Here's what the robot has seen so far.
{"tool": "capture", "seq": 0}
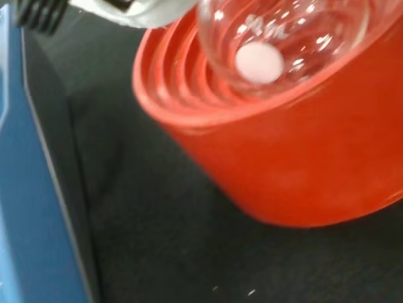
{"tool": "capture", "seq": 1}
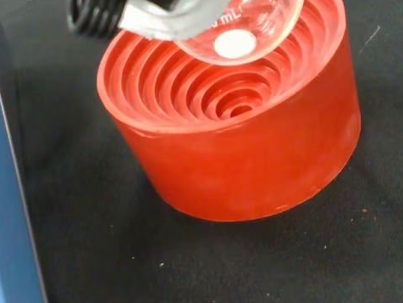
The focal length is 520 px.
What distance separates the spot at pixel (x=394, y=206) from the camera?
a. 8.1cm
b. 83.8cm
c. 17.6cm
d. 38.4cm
c
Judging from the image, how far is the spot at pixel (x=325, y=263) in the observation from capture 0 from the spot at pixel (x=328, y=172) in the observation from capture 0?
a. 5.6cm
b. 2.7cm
b
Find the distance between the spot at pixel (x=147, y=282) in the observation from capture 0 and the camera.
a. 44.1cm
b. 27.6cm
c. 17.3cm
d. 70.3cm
c
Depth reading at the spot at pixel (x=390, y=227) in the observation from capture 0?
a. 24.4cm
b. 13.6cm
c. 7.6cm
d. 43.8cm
b
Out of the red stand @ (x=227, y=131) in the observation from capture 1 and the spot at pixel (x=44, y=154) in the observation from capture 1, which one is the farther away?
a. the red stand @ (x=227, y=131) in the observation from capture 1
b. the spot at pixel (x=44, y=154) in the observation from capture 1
b
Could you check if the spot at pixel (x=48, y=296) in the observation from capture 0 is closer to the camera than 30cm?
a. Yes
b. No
a
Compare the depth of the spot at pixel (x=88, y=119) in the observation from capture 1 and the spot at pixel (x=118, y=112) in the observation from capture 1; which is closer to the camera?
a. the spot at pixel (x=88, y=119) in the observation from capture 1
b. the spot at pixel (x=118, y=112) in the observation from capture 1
b
